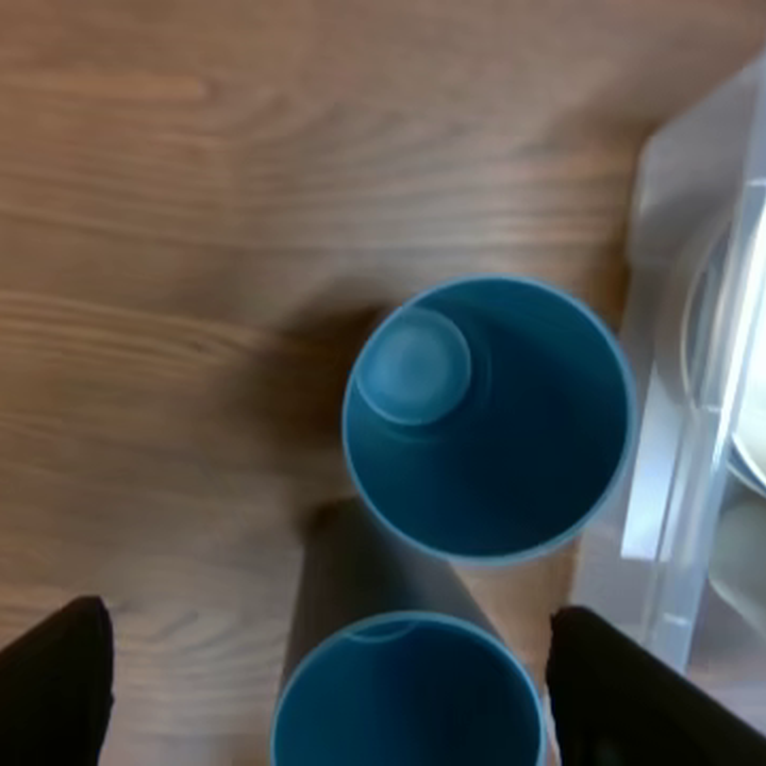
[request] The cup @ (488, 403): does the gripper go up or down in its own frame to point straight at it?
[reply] down
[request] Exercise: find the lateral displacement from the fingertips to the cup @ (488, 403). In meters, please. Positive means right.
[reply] 0.075
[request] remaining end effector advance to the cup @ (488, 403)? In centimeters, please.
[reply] 23.4
